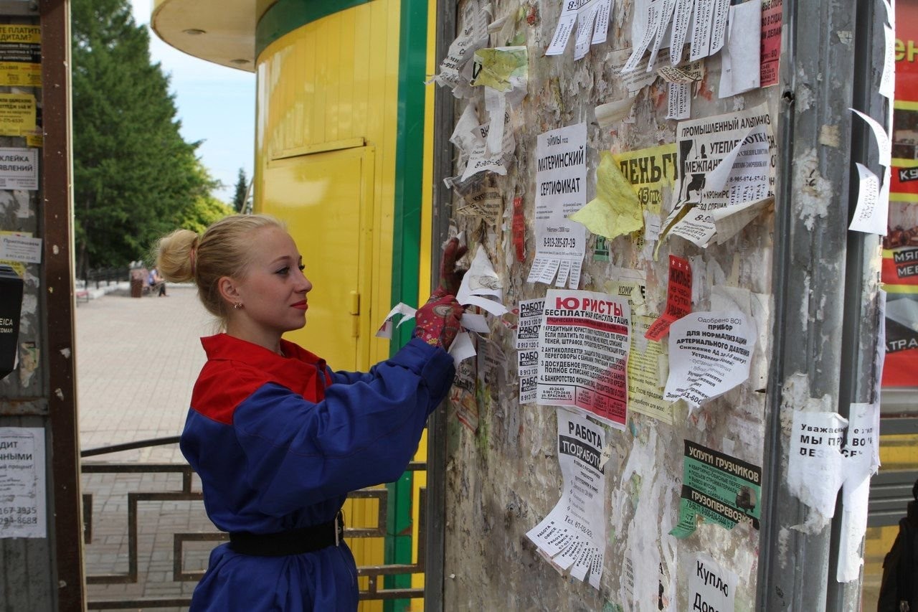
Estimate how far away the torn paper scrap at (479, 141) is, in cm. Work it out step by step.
Endpoints: (470, 110), (470, 179)
Real span ≈ 16.6 cm
Span in the image = 179 - 110 = 69 px
Focal length ≈ 870 px
Distance = focal length * real span / span in the image = 870 * 16.6 / 69 = 209.3 cm
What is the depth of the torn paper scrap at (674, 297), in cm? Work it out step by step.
Endpoints: (684, 258), (659, 341)
Real span ≈ 13.3 cm
Span in the image = sqrt((684 - 659)^2 + (341 - 258)^2) = 87 px
Distance = focal length * real span / span in the image = 870 * 13.3 / 87 = 133.0 cm
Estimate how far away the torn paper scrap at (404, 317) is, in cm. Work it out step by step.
Endpoints: (376, 336), (410, 306)
Real span ≈ 12.3 cm
Span in the image = sqrt((410 - 376)^2 + (336 - 306)^2) = 45 px
Distance = focal length * real span / span in the image = 870 * 12.3 / 45 = 237.8 cm
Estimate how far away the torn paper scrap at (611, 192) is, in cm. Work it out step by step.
Endpoints: (611, 153), (575, 222)
Real span ≈ 13.4 cm
Span in the image = sqrt((611 - 575)^2 + (222 - 153)^2) = 78 px
Distance = focal length * real span / span in the image = 870 * 13.4 / 78 = 149.5 cm
